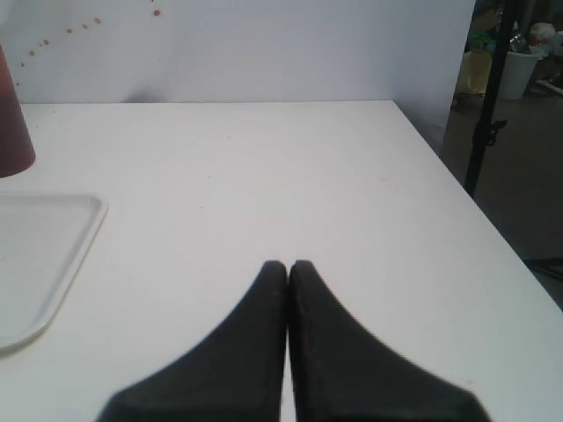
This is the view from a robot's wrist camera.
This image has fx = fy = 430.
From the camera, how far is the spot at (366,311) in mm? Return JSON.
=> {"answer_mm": 348}
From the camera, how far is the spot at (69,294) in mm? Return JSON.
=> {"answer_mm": 351}
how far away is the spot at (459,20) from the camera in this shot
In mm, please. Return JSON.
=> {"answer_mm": 676}
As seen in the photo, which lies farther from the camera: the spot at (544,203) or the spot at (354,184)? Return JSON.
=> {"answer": "spot at (544,203)"}
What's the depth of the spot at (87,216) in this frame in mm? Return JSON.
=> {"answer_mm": 438}
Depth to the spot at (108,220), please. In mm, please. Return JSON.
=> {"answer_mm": 435}
